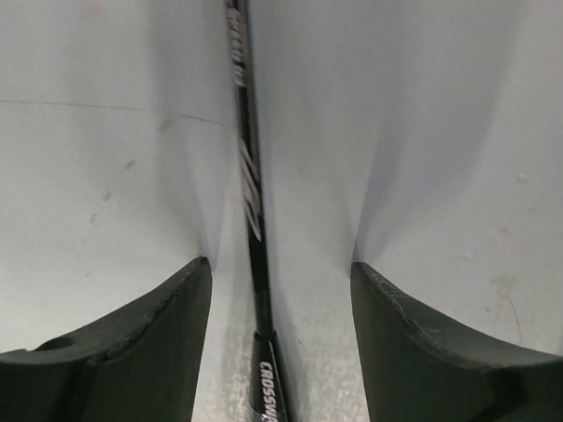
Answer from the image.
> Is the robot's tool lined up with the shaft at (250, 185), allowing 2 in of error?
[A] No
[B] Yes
B
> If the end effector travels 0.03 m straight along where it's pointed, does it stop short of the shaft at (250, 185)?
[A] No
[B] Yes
A
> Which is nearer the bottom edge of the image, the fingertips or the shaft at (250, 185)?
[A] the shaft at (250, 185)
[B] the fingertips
B
